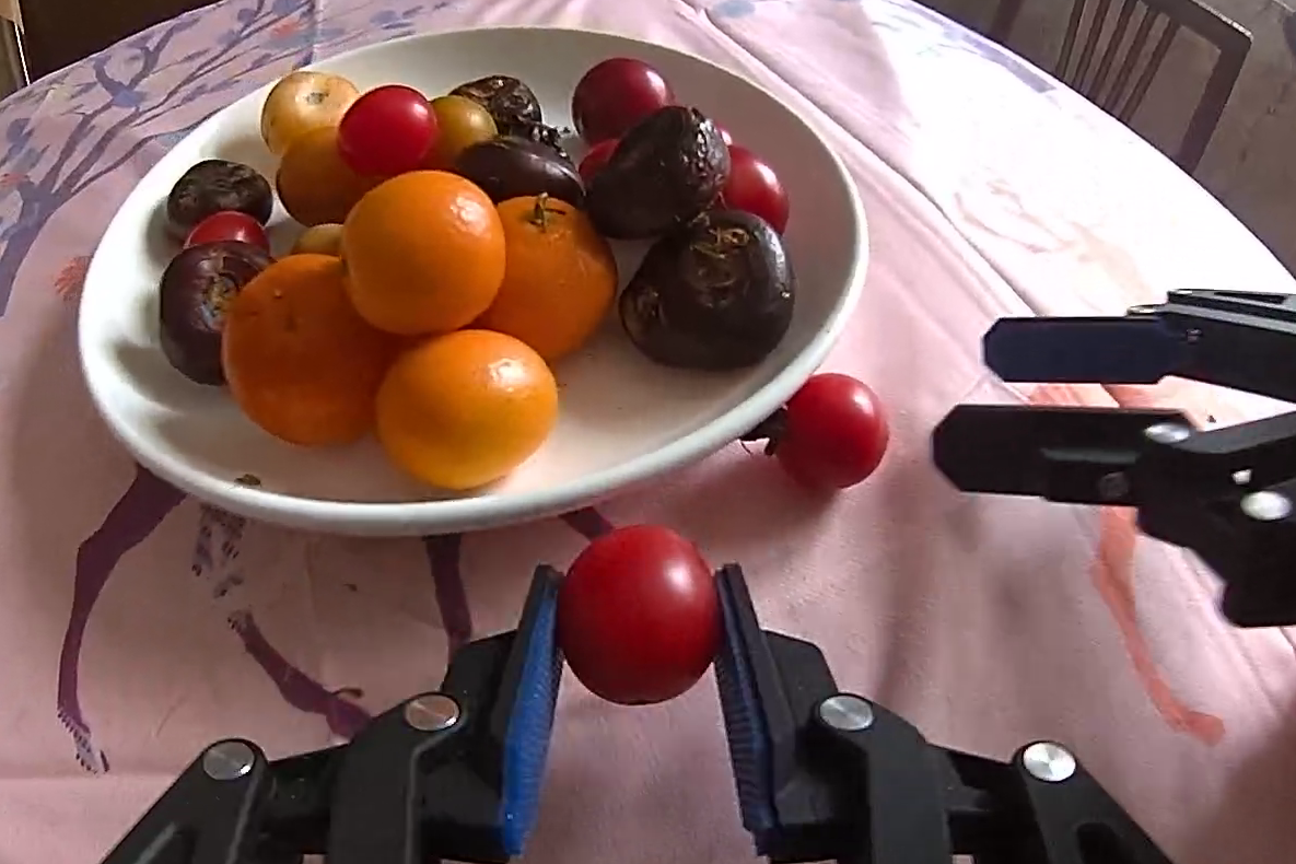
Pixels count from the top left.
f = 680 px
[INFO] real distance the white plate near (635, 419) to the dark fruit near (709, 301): 3 cm
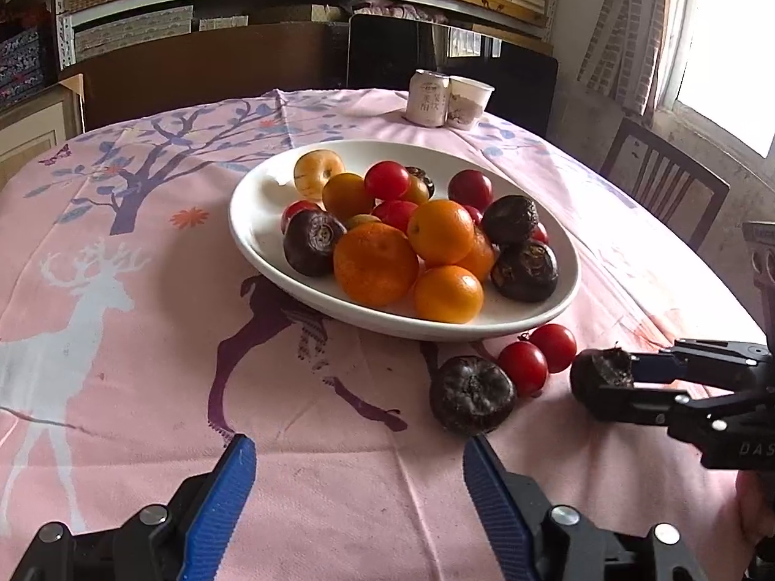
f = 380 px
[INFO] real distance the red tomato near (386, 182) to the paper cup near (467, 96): 40 cm
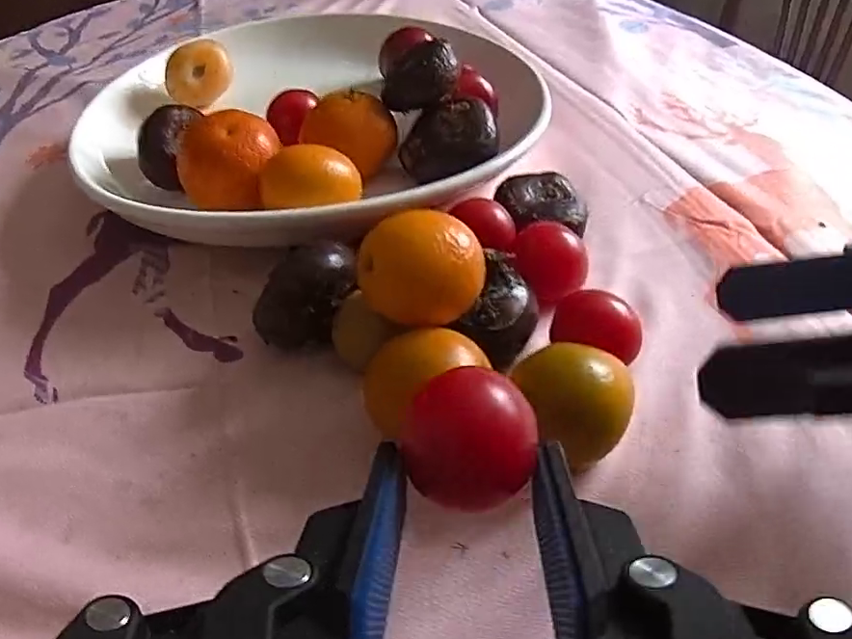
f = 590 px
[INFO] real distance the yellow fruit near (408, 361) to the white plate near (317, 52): 30 cm
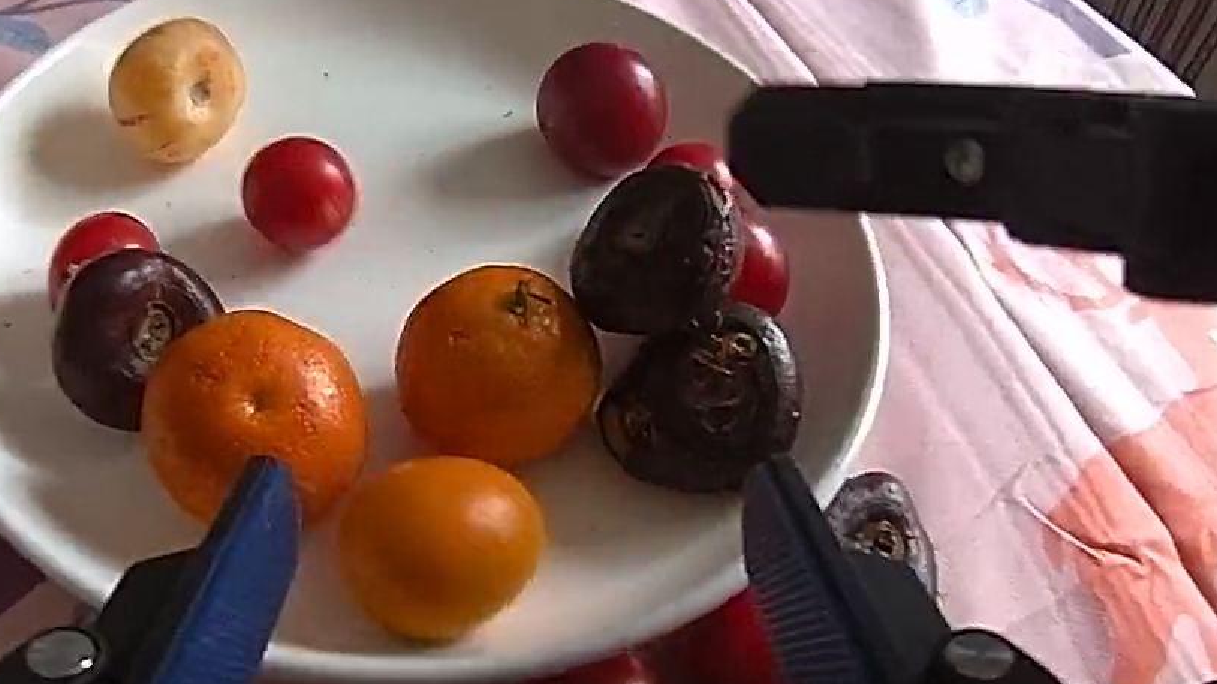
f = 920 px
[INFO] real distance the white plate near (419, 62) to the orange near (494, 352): 16 cm
